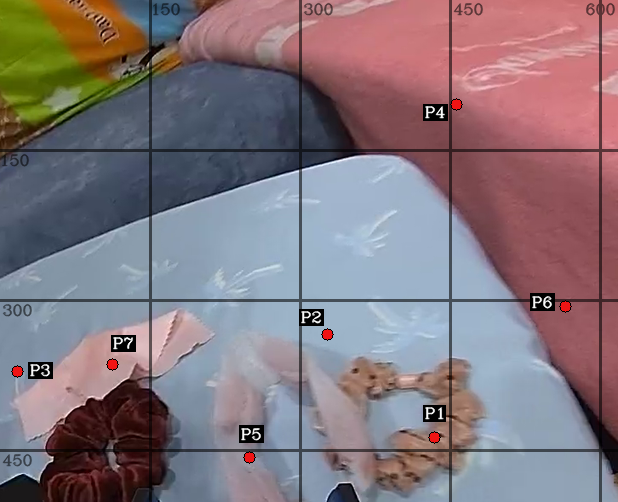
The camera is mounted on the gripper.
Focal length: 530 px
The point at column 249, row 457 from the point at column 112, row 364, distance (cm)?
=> 12.8 cm
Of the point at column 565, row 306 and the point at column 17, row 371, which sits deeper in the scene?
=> the point at column 565, row 306
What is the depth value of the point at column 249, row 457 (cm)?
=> 22.1 cm
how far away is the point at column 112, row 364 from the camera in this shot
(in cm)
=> 30.3 cm
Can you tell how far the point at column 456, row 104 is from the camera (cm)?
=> 44.5 cm
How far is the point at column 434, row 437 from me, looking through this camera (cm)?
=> 21.2 cm
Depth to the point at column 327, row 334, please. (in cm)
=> 29.4 cm
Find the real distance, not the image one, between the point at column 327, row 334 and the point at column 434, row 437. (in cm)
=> 9.9 cm
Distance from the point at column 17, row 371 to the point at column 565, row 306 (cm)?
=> 44.0 cm
